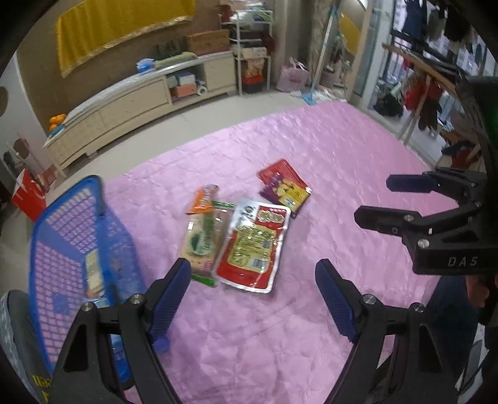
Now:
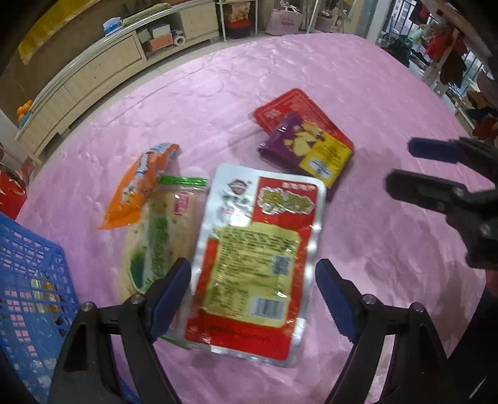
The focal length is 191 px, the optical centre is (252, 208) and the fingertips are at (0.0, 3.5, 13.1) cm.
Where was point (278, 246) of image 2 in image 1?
[266, 235]
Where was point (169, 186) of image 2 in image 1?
[214, 206]
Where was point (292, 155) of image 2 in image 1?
[276, 195]
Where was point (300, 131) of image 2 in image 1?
[281, 183]
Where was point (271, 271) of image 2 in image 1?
[261, 246]
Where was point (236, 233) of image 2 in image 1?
[246, 228]
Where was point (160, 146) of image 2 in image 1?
[209, 186]
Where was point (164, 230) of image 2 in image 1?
[212, 224]
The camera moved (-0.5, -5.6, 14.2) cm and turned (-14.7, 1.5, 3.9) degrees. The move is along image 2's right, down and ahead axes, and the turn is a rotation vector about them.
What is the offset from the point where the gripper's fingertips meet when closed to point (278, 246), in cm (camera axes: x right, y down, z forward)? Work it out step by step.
In image 1: (266, 235)
Lens distortion: small
Without the rotation = (266, 235) rotated by (14.7, -1.5, -3.9) degrees = (261, 185)
Shift in y = 185 - 246 = -61 px
Pixels from centre = 185 - 208 = -23 px
Depth = (focal length · move down - pixels from centre · move ahead) / shift = (191 · (-5.6) - (-23) · 14.2) / (-61) = (-1069.6 - (-326.6)) / (-61) = -743 / (-61) = 12.2 cm
Right of the camera = (x - centre x) · depth / focal length = (278 - 252) · 12.2 / 191 = 1.7 cm
Down from the camera = (y - centre y) · depth / focal length = (246 - 208) · 12.2 / 191 = 2.4 cm
From the fingertips = (right, down, depth) - fingertips = (1.7, 2.4, 12.2) - (0.0, 3.5, 13.1) = (1.7, -1.1, -0.9) cm
Would the fingertips close on that exact spot? maybe
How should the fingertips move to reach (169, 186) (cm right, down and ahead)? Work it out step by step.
In image 1: (214, 206)
Lens distortion: too large to triangulate
Estimated depth ≈ 13.2 cm
Right of the camera ≈ -6.1 cm
Down from the camera ≈ -1.7 cm
From the fingertips = (right, down, depth) - fingertips = (-6.1, -1.7, 13.2) - (0.0, 3.5, 13.1) = (-6.1, -5.2, 0.1) cm
Would the fingertips close on that exact spot? no
